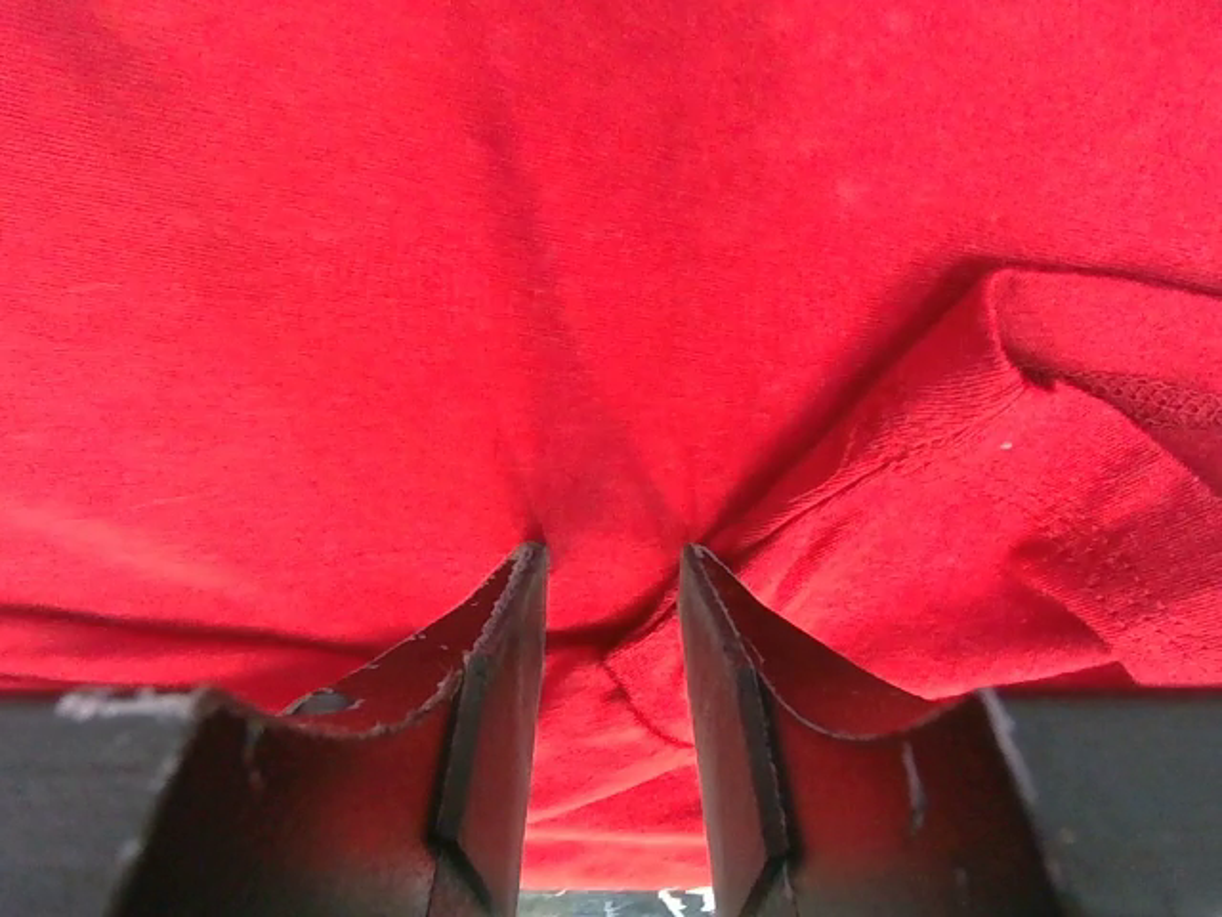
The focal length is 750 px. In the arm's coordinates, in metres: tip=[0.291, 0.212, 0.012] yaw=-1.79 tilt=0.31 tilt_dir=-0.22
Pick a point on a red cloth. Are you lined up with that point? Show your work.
Red cloth: at (388, 291)
Where the gripper would land: (609, 564)
Gap right in the image ≈ -0.034 m
Gap up in the image ≈ 0.057 m
Image right, in the arm's axes = (cos(yaw), sin(yaw)) = (cos(-1.79), sin(-1.79)) = (-0.217, -0.976)
Image up, in the arm's axes = (-sin(yaw), cos(yaw)) = (0.976, -0.217)
Move = gap right × image right + gap up × image up = -0.034 × (-0.217, -0.976) + 0.057 × (0.976, -0.217) = (0.063, 0.021) m
Target = tip + move = (0.291, 0.212) + (0.063, 0.021) = (0.354, 0.233) m
Length of the move = √(0.063² + 0.021²) = 0.066 m
Lined up (within 0.02 m)? 0.066 ≥ 0.02, so no
